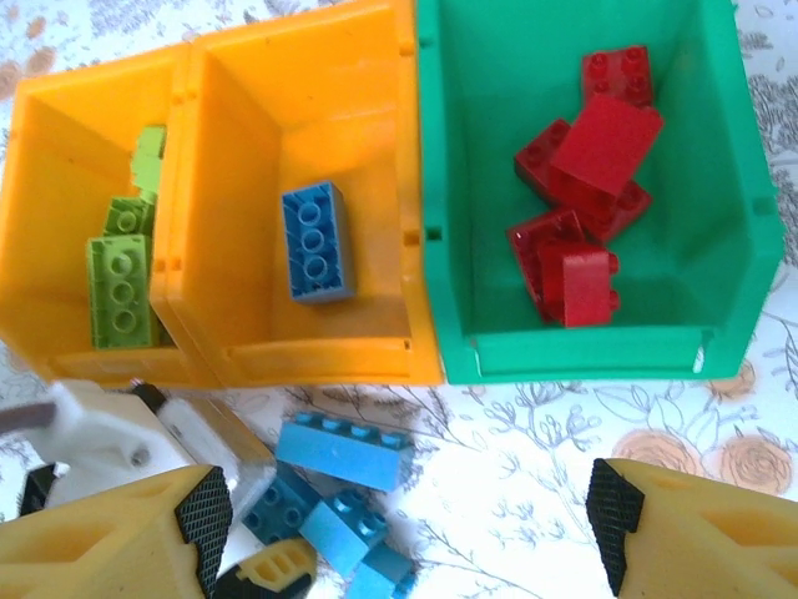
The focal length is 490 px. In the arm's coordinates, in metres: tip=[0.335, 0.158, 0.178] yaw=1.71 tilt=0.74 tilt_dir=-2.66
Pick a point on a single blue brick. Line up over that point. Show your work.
Single blue brick: pixel (314, 242)
Spot straight below the gripper: (499, 444)
Error right in the image: about -0.093 m
Error up in the image: about 0.111 m
Image right, in the arm's axes = (cos(yaw), sin(yaw)) = (cos(1.71), sin(1.71)) = (-0.139, 0.990)
Image up, in the arm's axes = (-sin(yaw), cos(yaw)) = (-0.990, -0.139)
Move = error right * image right + error up * image up = -0.093 * (-0.139, 0.990) + 0.111 * (-0.990, -0.139) = (-0.097, -0.107) m
Target = tip + move = (0.335, 0.158) + (-0.097, -0.107) = (0.238, 0.051) m
Length of the move = sqrt((-0.097)^2 + (-0.107)^2) = 0.144 m
Lined up to begin with (within 0.02 m)? 0.144 >= 0.02, so no
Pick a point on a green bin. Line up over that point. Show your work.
Green bin: pixel (474, 187)
Spot straight below the gripper: (499, 444)
Error right in the image: about -0.004 m
Error up in the image: about 0.139 m
Image right, in the arm's axes = (cos(yaw), sin(yaw)) = (cos(1.71), sin(1.71)) = (-0.139, 0.990)
Image up, in the arm's axes = (-sin(yaw), cos(yaw)) = (-0.990, -0.139)
Move = error right * image right + error up * image up = -0.004 * (-0.139, 0.990) + 0.139 * (-0.990, -0.139) = (-0.137, -0.023) m
Target = tip + move = (0.335, 0.158) + (-0.137, -0.023) = (0.198, 0.135) m
Length of the move = sqrt((-0.137)^2 + (-0.023)^2) = 0.139 m
Lined up to begin with (within 0.02 m)? 0.139 >= 0.02, so no
